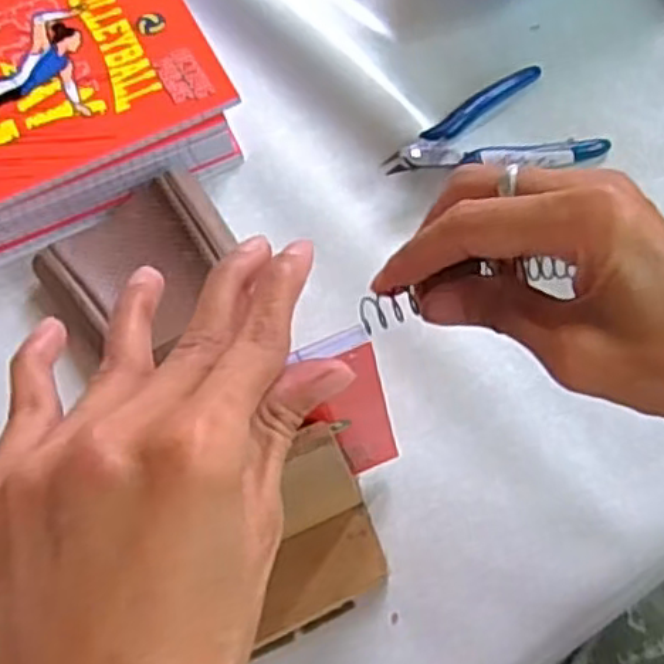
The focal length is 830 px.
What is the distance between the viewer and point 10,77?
48.4 cm

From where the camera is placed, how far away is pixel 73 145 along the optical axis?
0.46m

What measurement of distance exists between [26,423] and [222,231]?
0.691ft

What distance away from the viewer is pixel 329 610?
0.39 meters

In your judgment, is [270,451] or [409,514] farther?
[409,514]

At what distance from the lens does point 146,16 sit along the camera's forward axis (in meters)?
0.49

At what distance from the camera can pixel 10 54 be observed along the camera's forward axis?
489 mm

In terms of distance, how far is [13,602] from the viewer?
0.747ft

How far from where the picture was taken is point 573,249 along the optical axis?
23.0 cm

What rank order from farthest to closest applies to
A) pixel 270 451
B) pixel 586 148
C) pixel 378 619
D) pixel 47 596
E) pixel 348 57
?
pixel 348 57
pixel 586 148
pixel 378 619
pixel 270 451
pixel 47 596

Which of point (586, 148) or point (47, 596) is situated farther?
point (586, 148)

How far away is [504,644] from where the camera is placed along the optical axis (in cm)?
37.4

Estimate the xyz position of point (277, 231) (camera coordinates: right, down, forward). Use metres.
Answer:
(-0.028, -0.056, 0.463)

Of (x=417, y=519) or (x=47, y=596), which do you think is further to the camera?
(x=417, y=519)

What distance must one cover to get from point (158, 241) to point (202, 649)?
0.891 feet

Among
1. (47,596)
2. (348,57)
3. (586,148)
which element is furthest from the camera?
(348,57)

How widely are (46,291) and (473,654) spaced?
10.81 inches

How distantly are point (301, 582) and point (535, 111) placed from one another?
0.28m

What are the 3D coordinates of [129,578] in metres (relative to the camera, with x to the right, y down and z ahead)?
(-0.045, 0.056, 0.216)

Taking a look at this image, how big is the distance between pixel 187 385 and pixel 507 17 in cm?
37.1

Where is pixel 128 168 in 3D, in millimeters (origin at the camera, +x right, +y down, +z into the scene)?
(-104, -89, 459)

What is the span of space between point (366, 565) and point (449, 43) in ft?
1.00

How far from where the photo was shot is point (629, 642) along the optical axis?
540 mm
